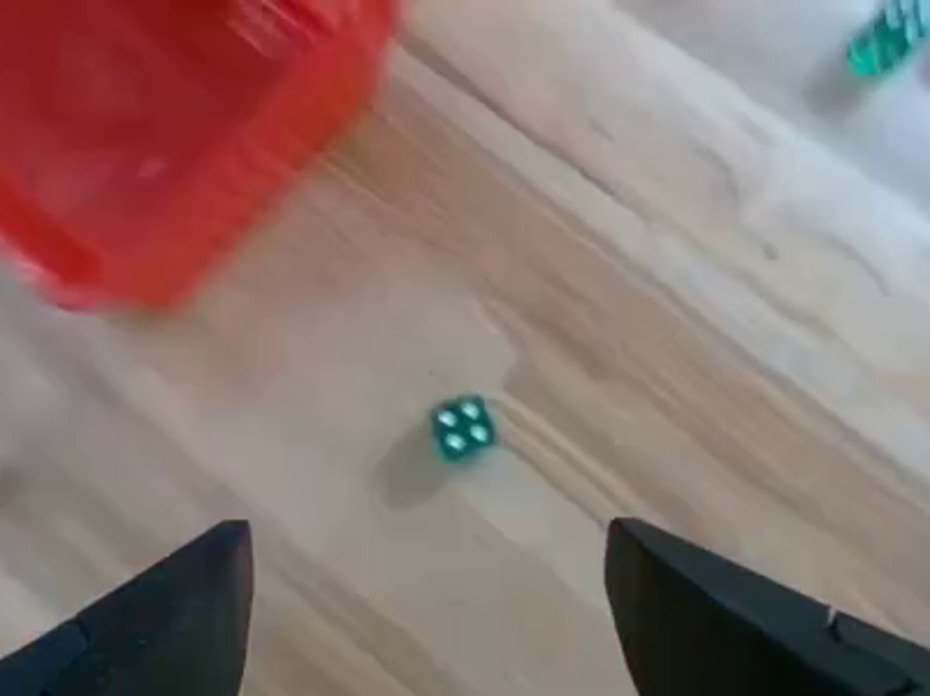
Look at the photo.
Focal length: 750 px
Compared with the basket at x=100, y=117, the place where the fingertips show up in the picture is lower.
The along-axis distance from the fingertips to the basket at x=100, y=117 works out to 12.6 centimetres.
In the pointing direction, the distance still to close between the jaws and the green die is 6.9 centimetres.
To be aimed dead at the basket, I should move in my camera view up.
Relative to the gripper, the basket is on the left.
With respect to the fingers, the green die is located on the right.
